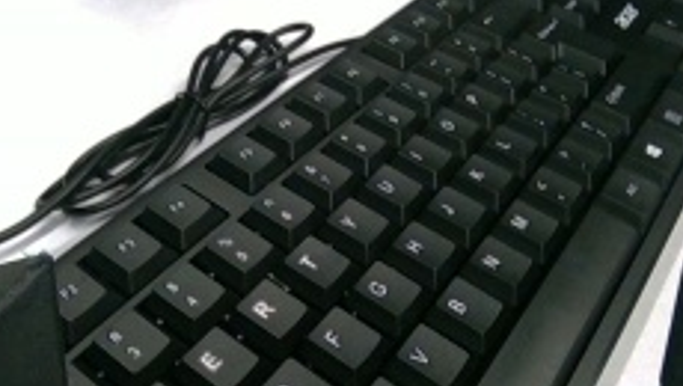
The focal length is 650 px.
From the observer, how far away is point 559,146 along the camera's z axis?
0.716ft

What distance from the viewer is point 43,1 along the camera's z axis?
29.6 cm

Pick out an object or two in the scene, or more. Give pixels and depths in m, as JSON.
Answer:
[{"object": "keyboard", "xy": [390, 268], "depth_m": 0.173}]

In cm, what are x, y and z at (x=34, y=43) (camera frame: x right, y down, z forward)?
(-13.0, -6.3, 27.0)

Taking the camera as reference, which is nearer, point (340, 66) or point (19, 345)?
point (19, 345)

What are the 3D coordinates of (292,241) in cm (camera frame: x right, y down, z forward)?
(-1.4, 1.4, 17.9)

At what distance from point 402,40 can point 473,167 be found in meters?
0.071

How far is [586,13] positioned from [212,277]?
0.205 meters

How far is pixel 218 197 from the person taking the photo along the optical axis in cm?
18.8

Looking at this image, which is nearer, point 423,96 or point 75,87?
point 423,96

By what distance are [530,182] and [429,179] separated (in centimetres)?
3.2

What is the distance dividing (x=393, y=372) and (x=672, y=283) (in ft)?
0.343

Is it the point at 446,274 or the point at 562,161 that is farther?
the point at 562,161

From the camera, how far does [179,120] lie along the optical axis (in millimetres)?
224

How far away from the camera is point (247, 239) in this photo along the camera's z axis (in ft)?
0.570

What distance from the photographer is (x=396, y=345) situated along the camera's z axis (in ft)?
0.530

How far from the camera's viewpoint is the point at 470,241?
187 mm

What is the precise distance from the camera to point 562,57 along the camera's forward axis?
257 mm
